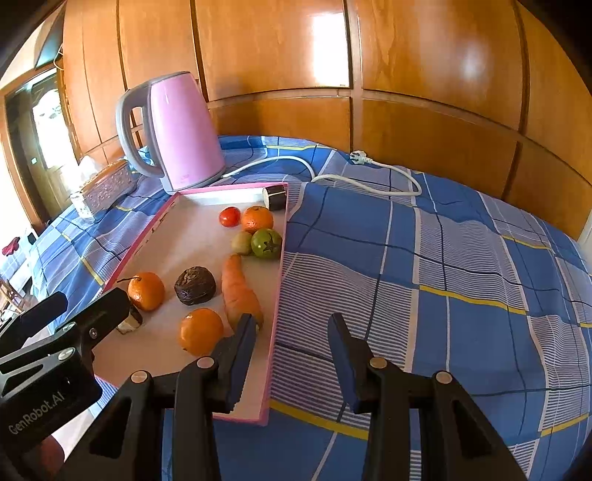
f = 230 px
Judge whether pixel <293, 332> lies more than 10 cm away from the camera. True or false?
true
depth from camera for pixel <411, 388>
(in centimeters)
approx. 6.4 cm
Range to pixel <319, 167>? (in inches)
approx. 16.0 in
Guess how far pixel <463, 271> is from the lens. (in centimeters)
approx. 21.3 cm
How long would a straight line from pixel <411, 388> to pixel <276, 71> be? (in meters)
approx. 0.548 m
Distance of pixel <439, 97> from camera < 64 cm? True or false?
true
